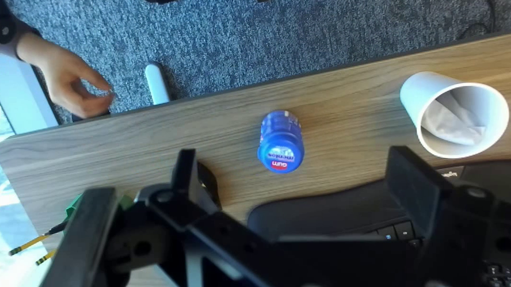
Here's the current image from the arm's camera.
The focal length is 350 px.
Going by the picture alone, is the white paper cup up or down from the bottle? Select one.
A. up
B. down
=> A. up
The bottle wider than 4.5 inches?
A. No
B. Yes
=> A. No
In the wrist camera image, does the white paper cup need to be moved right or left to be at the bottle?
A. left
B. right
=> A. left
